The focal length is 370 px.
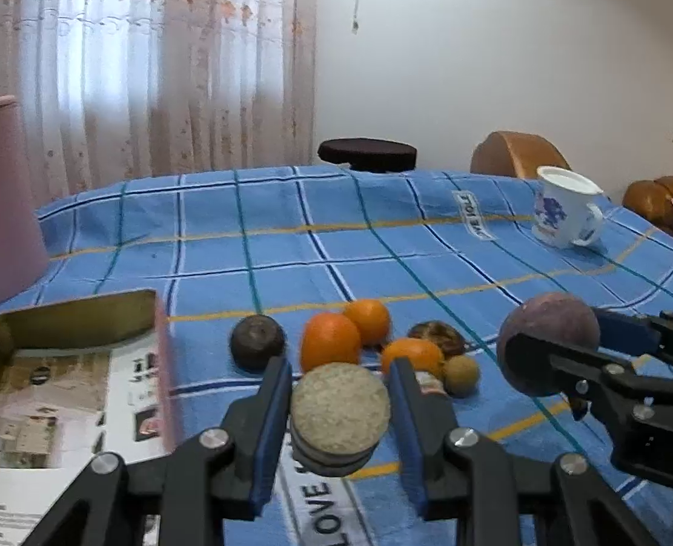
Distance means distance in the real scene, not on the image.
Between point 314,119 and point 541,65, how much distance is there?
1.676 meters

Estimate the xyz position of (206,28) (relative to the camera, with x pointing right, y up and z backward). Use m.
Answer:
(-0.560, 1.050, -1.263)

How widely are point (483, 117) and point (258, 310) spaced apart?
8.148 feet

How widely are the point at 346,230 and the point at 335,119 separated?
2.307 m

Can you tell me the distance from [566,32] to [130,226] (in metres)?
2.822

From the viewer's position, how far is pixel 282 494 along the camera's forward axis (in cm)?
15.7

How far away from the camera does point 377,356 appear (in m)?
0.257

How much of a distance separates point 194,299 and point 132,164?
3.671 feet

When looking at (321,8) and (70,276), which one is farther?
(321,8)

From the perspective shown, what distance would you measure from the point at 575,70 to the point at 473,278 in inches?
102.27

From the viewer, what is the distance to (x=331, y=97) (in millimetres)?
2439

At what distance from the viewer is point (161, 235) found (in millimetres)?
406

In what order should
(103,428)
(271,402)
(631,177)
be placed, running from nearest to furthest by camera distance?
(271,402), (103,428), (631,177)

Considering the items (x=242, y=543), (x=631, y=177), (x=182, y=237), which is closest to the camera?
(x=242, y=543)

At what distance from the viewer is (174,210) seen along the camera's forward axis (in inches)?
16.68

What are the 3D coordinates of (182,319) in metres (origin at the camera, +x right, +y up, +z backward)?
(-0.125, -0.037, -0.280)

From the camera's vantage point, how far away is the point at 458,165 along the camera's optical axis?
2.438m

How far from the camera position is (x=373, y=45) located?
7.301 feet

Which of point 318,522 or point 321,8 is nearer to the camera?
point 318,522

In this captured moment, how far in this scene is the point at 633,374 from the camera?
88mm

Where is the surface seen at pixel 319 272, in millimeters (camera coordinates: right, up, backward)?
(-17, 0, -361)

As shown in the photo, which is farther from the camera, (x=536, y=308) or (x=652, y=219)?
(x=652, y=219)

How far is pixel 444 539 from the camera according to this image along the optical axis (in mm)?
135
